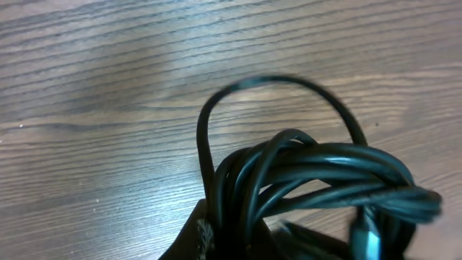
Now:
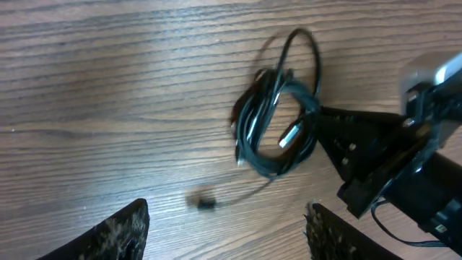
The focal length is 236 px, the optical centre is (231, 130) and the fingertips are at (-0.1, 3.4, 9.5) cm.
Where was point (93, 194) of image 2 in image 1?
[104, 187]
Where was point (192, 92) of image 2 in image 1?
[194, 76]
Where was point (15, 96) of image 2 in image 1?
[19, 91]
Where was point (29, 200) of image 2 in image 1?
[44, 193]
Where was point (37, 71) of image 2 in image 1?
[37, 65]
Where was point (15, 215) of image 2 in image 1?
[32, 209]
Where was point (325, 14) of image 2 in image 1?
out of view
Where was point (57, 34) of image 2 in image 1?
[52, 25]
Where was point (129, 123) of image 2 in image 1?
[133, 112]
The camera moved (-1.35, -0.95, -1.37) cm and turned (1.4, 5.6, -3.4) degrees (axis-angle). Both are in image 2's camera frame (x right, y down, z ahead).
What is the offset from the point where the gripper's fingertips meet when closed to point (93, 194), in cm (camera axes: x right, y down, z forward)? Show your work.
Match in image 1: (104, 187)
Lens distortion: small
With the camera's turn undone = (104, 187) rotated by (-1.4, -5.6, 3.4) degrees = (68, 188)
Parallax in x = 68 - 93 = -25 px
Pixels from centre = 68 - 231 = -163 px
Depth = (focal length * move right - pixels from centre * move ahead) / parallax = (236 * (-1.35) - (-163) * (-1.37)) / (-25) = (-318.6 - 223.31) / (-25) = -541.91 / (-25) = 21.7 cm
Right of the camera ~ -12.9 cm
Down from the camera ~ 6.0 cm
From the fingertips = (right, down, depth) - fingertips = (-12.9, 6.0, 21.7) - (-0.1, 3.4, 9.5) = (-12.8, 2.6, 12.2) cm
If I closed now, would that point be between the fingertips? no
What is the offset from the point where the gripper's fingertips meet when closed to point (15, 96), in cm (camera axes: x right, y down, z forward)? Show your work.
Match in image 1: (19, 91)
Lens distortion: small
With the camera's turn undone = (19, 91) rotated by (-1.4, -5.6, 3.4) degrees = (-23, 79)
Parallax in x = -23 - 15 = -38 px
Pixels from centre = -23 - 231 = -254 px
Depth = (focal length * move right - pixels from centre * move ahead) / parallax = (236 * (-1.35) - (-254) * (-1.37)) / (-38) = (-318.6 - 347.98) / (-38) = -666.58 / (-38) = 17.5 cm
Right of the camera ~ -16.3 cm
Down from the camera ~ -2.6 cm
From the fingertips = (right, down, depth) - fingertips = (-16.3, -2.6, 17.5) - (-0.1, 3.4, 9.5) = (-16.2, -6.0, 8.0) cm
If I closed now, would that point be between the fingertips? no
